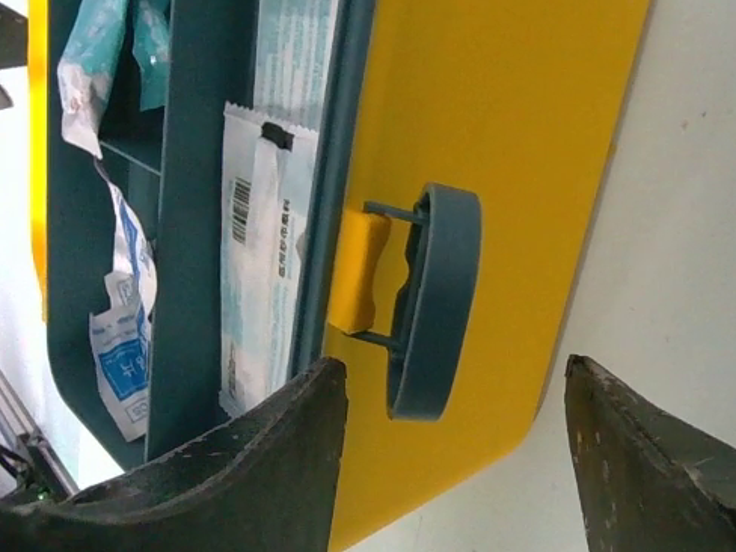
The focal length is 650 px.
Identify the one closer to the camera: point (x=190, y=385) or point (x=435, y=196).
Point (x=435, y=196).
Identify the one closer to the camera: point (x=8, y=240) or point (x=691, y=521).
Point (x=691, y=521).
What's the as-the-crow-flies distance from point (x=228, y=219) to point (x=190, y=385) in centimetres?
About 6.1 cm.
